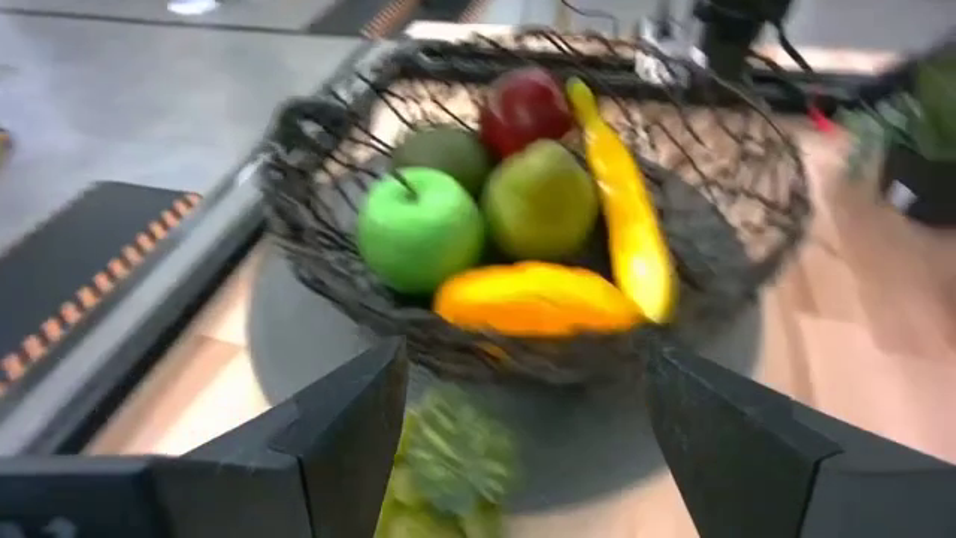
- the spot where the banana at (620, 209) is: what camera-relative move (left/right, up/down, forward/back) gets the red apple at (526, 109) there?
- 6cm right, 8cm down, 3cm back
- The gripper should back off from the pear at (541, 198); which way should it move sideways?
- Left
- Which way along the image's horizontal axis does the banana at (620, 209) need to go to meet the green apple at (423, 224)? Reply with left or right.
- Left
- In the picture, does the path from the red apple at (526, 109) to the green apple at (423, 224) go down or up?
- Down
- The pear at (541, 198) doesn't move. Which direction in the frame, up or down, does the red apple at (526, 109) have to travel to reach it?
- Down
